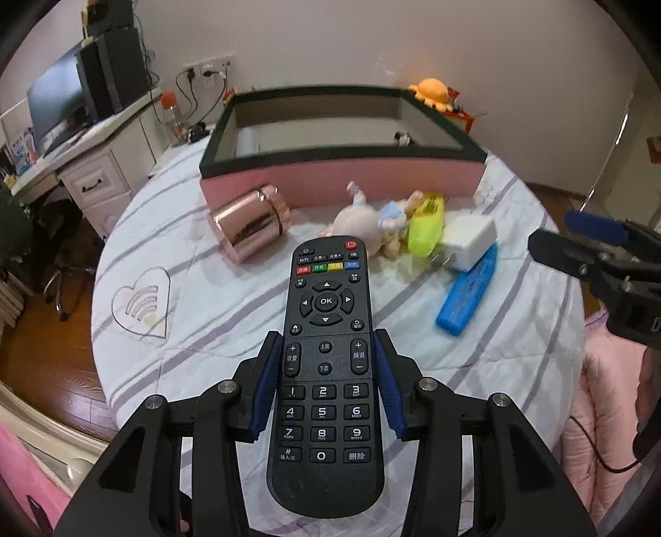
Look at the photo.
In the real scene, pixel (268,351) and pixel (219,421) are separated by 4.1 cm, point to point.
Pixel (362,403) is at a depth of 9.0 cm.
The z-distance from the camera to pixel (139,322) is 15.3 cm.
The distance between the lens and pixel (268,351) is 9.9 cm.
